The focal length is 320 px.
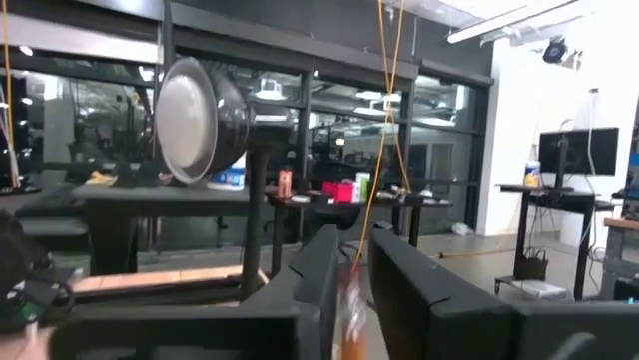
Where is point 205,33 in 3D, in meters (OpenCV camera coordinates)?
(-1.166, -1.425, 3.094)

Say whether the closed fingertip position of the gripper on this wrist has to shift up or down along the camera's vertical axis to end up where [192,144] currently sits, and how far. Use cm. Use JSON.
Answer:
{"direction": "up", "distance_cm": 5.7}

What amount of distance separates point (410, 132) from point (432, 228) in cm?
137.0

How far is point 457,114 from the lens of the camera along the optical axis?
450.2cm

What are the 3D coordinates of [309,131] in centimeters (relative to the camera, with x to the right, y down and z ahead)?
(-19.6, -56.7, 364.5)

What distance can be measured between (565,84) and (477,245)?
7.665ft

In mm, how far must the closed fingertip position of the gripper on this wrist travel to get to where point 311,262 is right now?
37

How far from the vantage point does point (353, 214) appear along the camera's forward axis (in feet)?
9.950

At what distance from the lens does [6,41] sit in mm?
2534

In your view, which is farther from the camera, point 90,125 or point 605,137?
point 90,125

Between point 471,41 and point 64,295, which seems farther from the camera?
point 471,41

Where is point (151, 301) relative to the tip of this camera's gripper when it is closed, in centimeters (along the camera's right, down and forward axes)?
(-28.7, 17.0, 39.9)

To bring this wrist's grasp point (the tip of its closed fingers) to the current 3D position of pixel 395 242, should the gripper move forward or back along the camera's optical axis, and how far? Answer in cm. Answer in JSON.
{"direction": "back", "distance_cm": 2.1}

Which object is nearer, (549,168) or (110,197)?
(110,197)

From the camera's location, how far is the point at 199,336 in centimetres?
3.5

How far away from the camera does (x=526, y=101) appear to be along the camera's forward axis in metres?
4.565

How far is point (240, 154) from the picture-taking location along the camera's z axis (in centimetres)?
34.5

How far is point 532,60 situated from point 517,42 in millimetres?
349

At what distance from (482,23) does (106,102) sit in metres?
4.285

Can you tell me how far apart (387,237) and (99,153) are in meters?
3.696

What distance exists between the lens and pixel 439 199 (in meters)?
2.928

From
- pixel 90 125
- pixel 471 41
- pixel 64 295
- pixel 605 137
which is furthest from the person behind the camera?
pixel 471 41

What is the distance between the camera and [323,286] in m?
0.064

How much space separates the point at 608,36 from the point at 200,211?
4731 millimetres

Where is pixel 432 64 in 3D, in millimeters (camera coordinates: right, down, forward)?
(1366, -1510, 4154)

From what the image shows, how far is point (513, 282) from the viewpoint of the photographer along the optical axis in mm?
2792

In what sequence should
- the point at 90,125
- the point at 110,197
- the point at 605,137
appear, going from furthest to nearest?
1. the point at 90,125
2. the point at 605,137
3. the point at 110,197
